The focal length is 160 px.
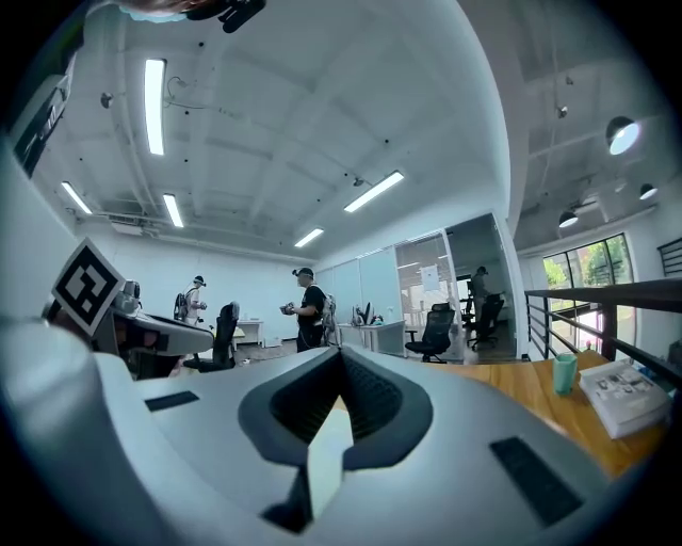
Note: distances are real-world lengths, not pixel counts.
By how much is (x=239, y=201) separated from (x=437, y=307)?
486.9cm

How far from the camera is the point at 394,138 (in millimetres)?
2166

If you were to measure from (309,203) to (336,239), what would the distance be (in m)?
1.43

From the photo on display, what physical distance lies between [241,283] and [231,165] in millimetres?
3053

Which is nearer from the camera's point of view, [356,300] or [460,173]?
[460,173]

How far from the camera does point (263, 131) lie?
1.91 metres

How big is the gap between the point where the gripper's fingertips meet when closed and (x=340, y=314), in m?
4.37

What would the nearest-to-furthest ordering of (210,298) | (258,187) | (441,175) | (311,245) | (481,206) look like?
(481,206)
(441,175)
(258,187)
(210,298)
(311,245)

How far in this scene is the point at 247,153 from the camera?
221.9 centimetres

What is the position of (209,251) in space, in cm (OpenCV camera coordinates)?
(-372.5, -51.6, 375.9)

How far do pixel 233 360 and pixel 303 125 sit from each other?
3.46 m

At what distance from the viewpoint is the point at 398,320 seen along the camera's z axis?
2925 mm

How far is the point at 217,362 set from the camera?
4.455ft

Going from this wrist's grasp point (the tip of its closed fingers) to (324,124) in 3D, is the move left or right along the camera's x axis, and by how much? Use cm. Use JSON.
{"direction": "left", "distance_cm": 24.7}

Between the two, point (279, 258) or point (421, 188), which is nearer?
point (421, 188)

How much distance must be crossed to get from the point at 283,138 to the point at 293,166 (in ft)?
2.09

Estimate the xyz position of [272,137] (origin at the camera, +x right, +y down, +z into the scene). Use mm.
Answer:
(-1114, -2145, 2031)

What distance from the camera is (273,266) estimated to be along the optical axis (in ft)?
15.81

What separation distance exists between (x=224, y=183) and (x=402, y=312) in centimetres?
466.1

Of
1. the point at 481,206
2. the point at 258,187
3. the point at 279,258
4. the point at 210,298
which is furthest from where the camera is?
the point at 279,258

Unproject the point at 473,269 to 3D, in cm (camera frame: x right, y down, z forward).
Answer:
(376.4, -0.3, 377.9)

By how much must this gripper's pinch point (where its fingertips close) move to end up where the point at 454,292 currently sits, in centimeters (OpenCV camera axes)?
(191.6, 34.1, 224.3)

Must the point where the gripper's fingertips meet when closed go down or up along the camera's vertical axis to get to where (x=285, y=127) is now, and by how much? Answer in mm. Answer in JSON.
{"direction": "up", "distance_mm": 2242}

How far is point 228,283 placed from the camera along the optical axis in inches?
155.23

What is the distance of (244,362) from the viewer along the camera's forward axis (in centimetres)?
254.2

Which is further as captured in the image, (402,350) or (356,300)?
(356,300)

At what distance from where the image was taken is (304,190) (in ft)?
11.07
